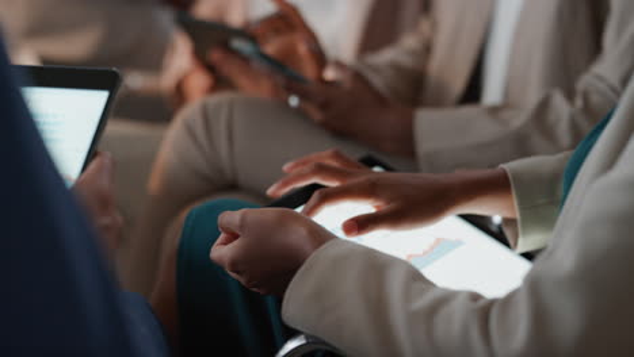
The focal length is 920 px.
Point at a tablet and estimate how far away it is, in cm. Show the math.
Location: (431, 248)
Edge pixels: (285, 196), (523, 277)
Size in the image = √((523 - 285)² + (277 - 196)²) = 251 px
Real size ≈ 23.0 cm
Depth = focal length · real size / size in the image = 920 · 23.0 / 251 = 84.3 cm
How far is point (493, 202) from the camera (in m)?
0.866
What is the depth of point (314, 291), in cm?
69.2
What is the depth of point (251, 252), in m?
0.712
